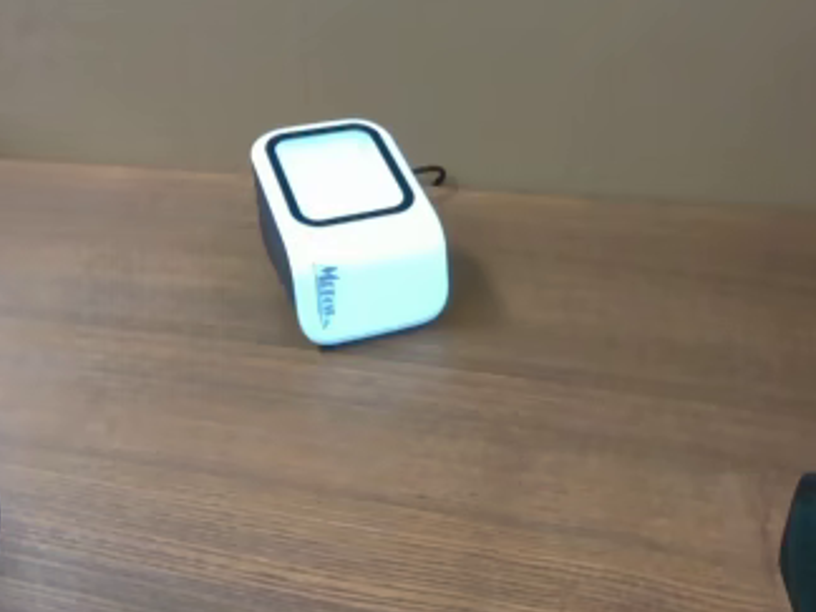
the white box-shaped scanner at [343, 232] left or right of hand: Left.
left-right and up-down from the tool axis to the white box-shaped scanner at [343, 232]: 27 mm left and 122 mm down.
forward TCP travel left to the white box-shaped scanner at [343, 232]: 325 mm.
